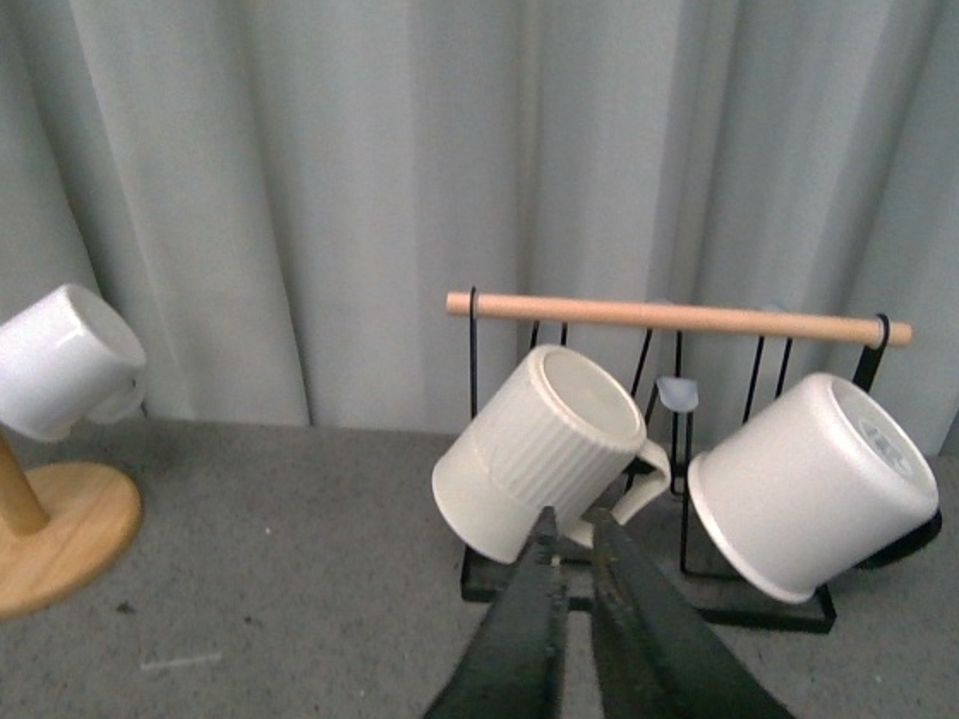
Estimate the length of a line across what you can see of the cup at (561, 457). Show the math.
True size ≈ 11.6 cm
Endpoints: (471, 547), (627, 392)
Apparent size = sqrt((627 - 471)^2 + (547 - 392)^2) = 220 px
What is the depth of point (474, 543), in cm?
35.9
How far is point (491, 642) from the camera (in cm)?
7.1
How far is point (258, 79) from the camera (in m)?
0.429
